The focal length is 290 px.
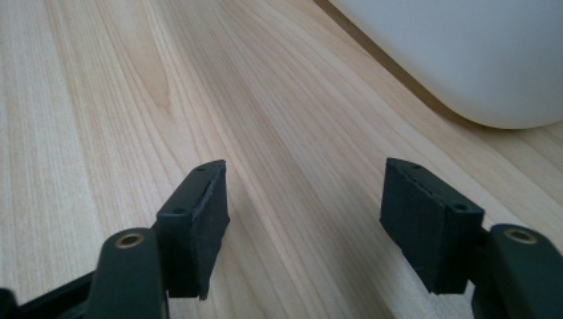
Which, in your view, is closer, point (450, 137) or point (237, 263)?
point (237, 263)

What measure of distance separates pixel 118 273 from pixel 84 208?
0.07 m

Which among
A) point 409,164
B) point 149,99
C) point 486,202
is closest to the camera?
point 409,164

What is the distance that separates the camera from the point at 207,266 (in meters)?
0.07

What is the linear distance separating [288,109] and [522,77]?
87 millimetres

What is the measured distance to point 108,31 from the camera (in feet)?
0.54

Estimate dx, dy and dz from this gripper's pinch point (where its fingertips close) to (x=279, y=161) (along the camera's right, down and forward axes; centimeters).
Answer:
(-0.9, -0.6, 0.7)

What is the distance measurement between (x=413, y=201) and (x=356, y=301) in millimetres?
41

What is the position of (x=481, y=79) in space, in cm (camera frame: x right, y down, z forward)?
(7.4, -3.0, 10.6)

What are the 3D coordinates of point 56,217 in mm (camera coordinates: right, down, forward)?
(-84, 22, 108)

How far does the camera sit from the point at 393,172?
8.1 centimetres

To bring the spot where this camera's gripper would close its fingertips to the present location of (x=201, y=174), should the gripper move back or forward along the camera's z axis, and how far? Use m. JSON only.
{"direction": "back", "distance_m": 0.032}

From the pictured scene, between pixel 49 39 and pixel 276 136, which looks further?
pixel 49 39

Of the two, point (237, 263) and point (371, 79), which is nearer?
point (237, 263)

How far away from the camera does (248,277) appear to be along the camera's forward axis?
9.6 centimetres

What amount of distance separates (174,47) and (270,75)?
2.25 inches

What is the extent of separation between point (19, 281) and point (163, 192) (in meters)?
0.05

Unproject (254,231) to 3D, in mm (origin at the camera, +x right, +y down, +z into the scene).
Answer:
(-10, 26, 104)

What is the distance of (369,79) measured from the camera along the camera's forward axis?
0.470 ft

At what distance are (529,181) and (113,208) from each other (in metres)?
0.16

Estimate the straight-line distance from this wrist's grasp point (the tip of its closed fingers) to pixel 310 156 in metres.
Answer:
0.01

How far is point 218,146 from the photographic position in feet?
0.41

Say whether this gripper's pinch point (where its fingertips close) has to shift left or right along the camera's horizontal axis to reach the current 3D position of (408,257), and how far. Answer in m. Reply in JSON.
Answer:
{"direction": "right", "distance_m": 0.026}

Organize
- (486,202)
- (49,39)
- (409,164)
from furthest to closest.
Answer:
(49,39) → (486,202) → (409,164)

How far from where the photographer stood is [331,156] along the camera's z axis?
12.1cm

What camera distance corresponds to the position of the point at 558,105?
10.6 centimetres

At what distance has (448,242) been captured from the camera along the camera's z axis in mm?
63
